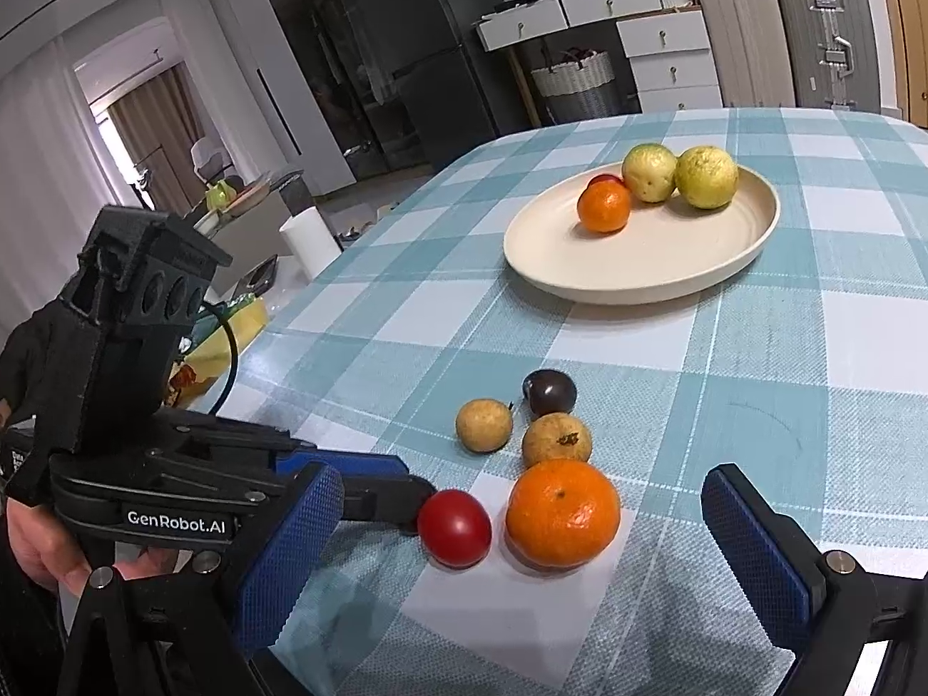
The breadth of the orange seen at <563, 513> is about 3.9 cm.
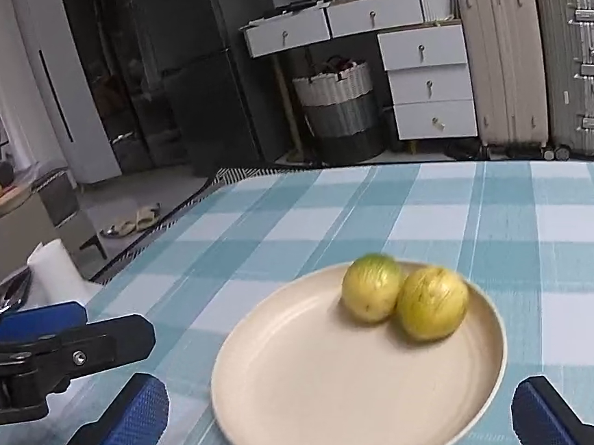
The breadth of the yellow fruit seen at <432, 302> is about 4.5 cm.
